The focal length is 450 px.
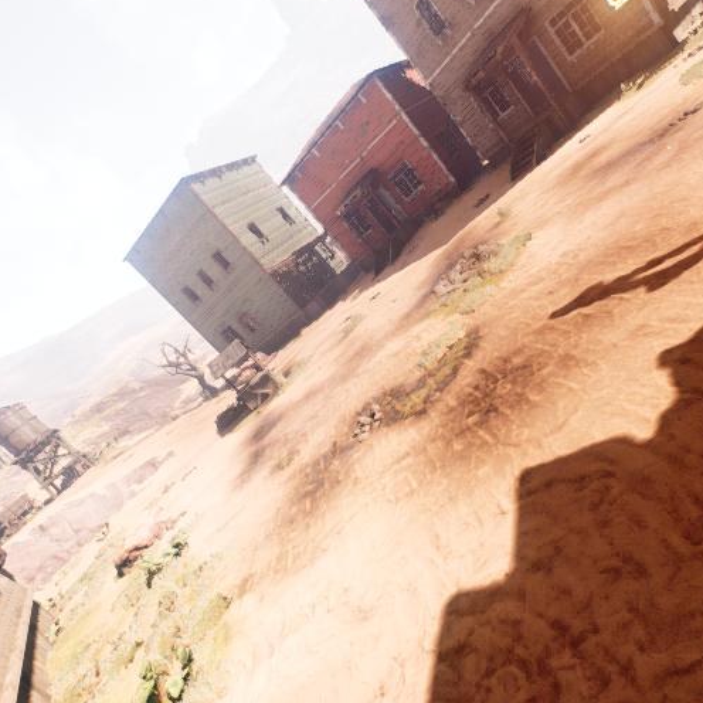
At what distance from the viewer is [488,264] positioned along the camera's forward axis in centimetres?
913

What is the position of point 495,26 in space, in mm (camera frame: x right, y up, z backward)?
(5254, 11873, -16050)

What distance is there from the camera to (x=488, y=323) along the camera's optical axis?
23.6ft

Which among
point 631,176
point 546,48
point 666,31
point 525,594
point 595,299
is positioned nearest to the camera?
point 525,594

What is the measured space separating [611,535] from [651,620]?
567 mm

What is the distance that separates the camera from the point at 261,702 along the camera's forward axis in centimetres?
408

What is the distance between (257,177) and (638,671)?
111ft

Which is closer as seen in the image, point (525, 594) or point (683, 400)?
point (525, 594)

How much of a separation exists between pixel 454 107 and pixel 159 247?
20.3 m

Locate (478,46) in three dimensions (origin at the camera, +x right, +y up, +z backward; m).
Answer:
(4.87, 11.72, -16.92)

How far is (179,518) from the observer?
39.5 feet

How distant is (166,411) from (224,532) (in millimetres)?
42380

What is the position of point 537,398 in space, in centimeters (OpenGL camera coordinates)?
(191, -48, -458)

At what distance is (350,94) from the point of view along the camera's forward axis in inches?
866

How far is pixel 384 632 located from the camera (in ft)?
11.9

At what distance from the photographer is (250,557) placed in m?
6.75

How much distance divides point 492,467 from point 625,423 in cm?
126

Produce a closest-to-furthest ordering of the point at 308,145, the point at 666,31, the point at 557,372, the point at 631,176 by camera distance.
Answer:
the point at 557,372
the point at 631,176
the point at 666,31
the point at 308,145

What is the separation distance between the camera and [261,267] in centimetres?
2793

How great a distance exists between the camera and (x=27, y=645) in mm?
9558

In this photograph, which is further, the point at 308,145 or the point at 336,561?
the point at 308,145

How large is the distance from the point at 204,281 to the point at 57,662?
2394cm

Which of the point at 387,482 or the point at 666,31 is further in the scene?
the point at 666,31
